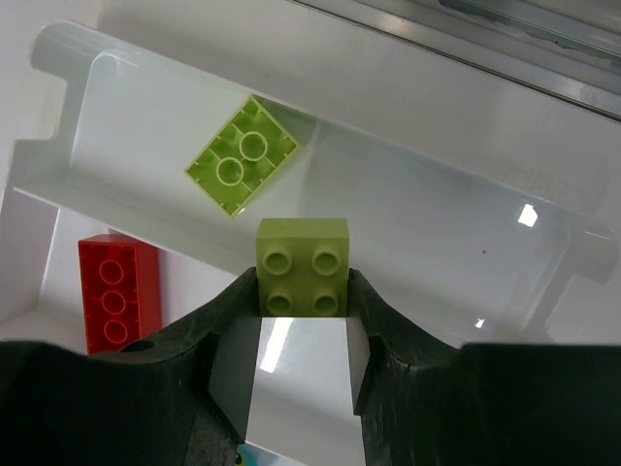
distance from camera to the spot at [428, 34] - 18.0 cm
distance from camera to the rail seen at [506, 49] - 17.9 cm
distance from camera to the glossy tray seen at [436, 242] - 19.1 cm
distance from camera to the spot at [241, 324] - 10.5 cm
distance from camera to the brick seen at [302, 267] - 12.7 cm
distance from camera to the spot at [382, 187] - 19.0 cm
